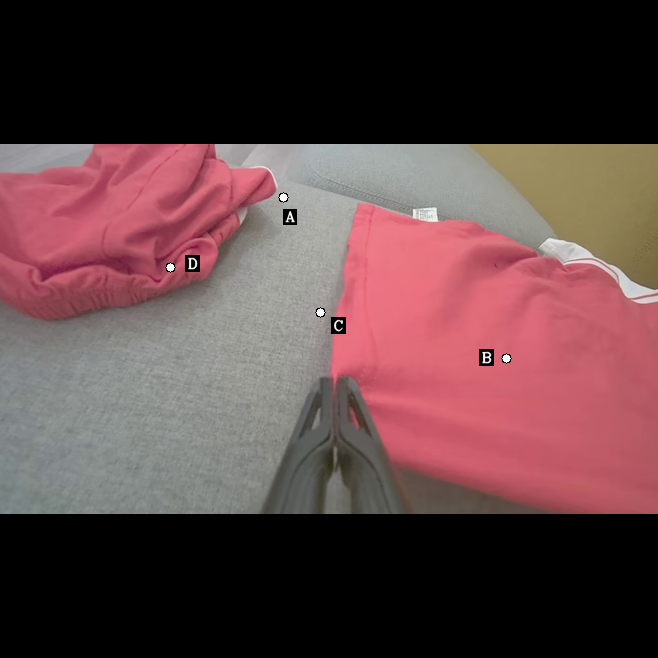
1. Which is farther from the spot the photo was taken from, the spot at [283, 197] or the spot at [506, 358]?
spot at [283, 197]
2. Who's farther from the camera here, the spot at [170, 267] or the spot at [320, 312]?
spot at [320, 312]
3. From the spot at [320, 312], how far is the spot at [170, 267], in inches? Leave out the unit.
3.5
